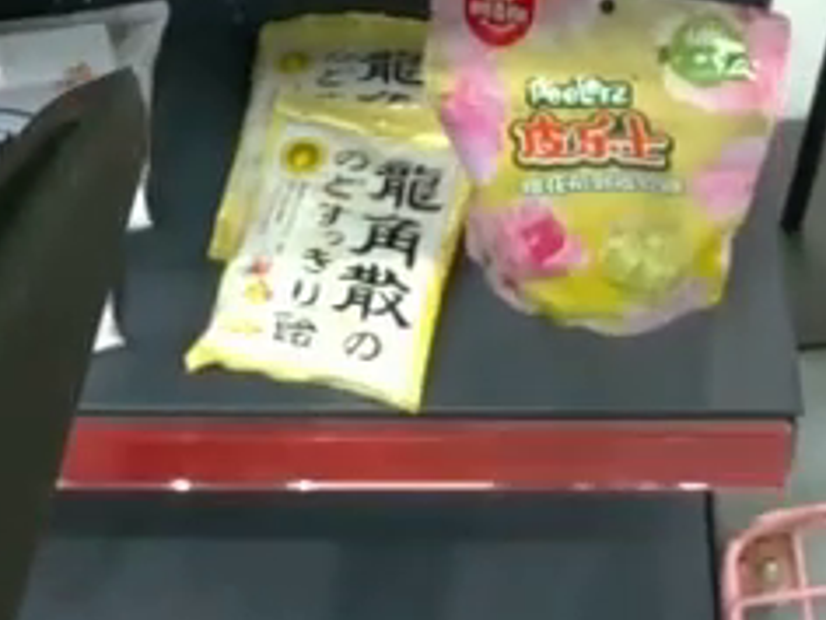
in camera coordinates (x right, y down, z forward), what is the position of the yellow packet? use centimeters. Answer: (-9.1, 7.3, 64.4)
